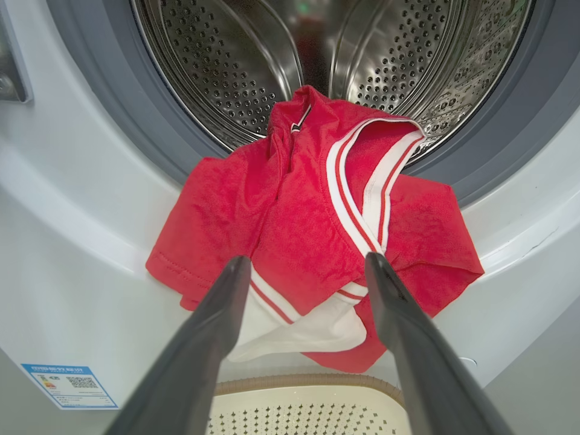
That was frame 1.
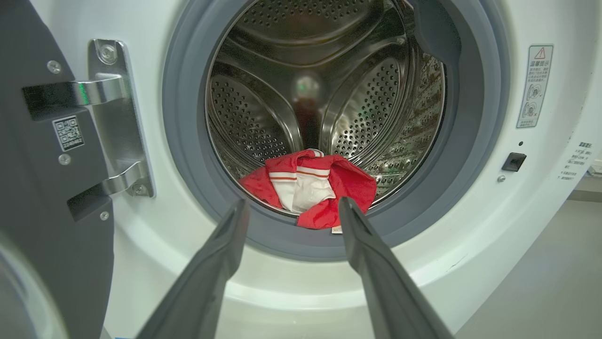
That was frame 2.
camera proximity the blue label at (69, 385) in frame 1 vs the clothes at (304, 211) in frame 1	the clothes
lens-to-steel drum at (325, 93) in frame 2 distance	47.9 centimetres
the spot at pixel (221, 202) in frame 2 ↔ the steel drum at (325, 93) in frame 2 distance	33.3 centimetres
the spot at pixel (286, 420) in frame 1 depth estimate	32.7 centimetres
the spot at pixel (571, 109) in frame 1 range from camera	17.4 centimetres
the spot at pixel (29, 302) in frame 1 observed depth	24.1 centimetres
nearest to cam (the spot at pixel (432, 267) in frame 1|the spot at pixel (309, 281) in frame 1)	the spot at pixel (309, 281) in frame 1
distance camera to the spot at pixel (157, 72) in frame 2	17.0 centimetres
